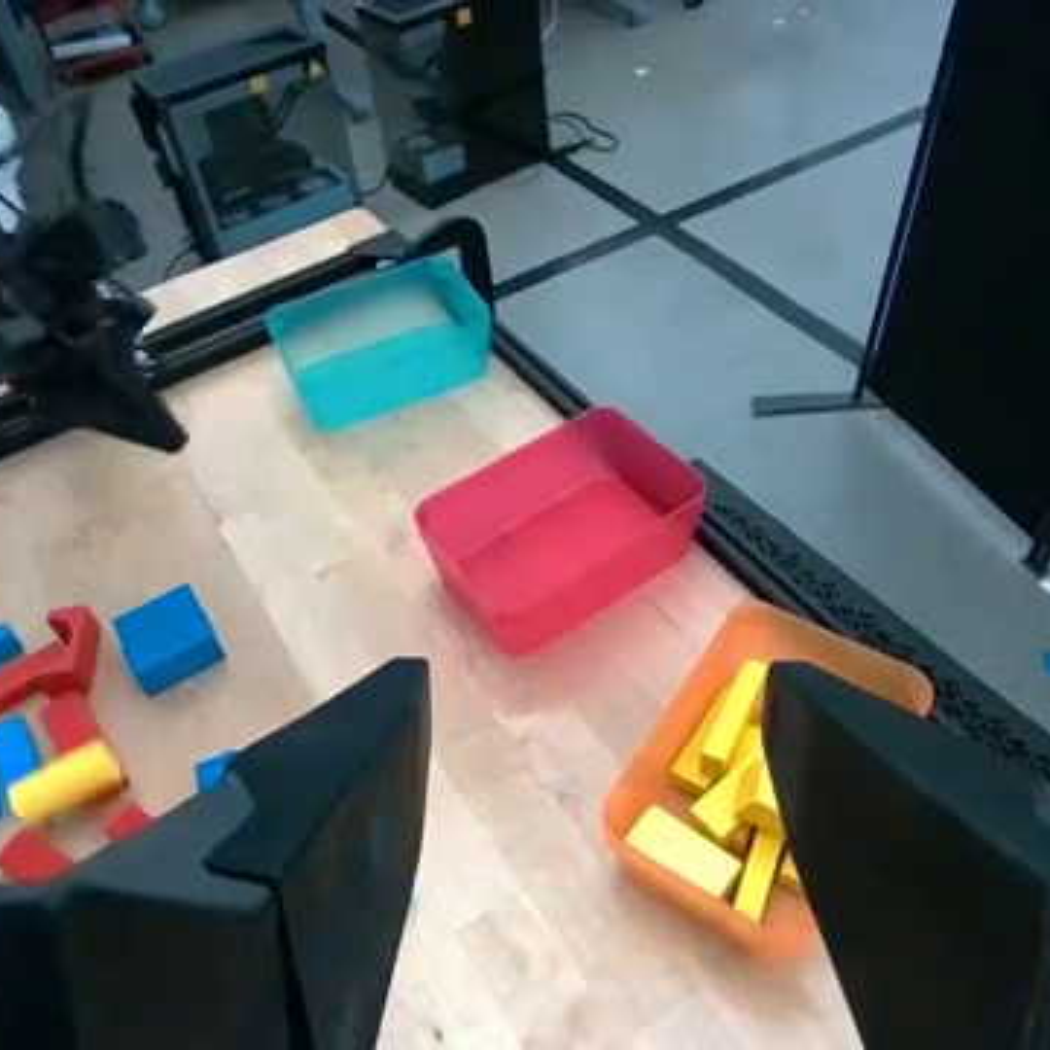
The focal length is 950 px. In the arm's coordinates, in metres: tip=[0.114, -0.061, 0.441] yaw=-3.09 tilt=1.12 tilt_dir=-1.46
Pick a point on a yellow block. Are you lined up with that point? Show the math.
Yellow block: pixel (681, 850)
Spot straight below the gripper: below the picture
Offset right in the picture ≈ 0.027 m
Offset up in the picture ≈ 0.168 m
Picture right, in the arm's axes = (cos(yaw), sin(yaw)) = (cos(-3.09), sin(-3.09)) = (-0.999, -0.052)
Picture up, in the arm's axes = (-sin(yaw), cos(yaw)) = (0.052, -0.999)
Move = offset right * picture right + offset up * picture up = 0.027 * (-0.999, -0.052) + 0.168 * (0.052, -0.999) = (-0.018, -0.169) m
Goal = tip + move = (0.114, -0.061) + (-0.018, -0.169) = (0.096, -0.230) m
Distance to move = sqrt((-0.018)^2 + (-0.169)^2) = 0.170 m
Lined up (within 0.02 m)? 0.170 >= 0.02, so no
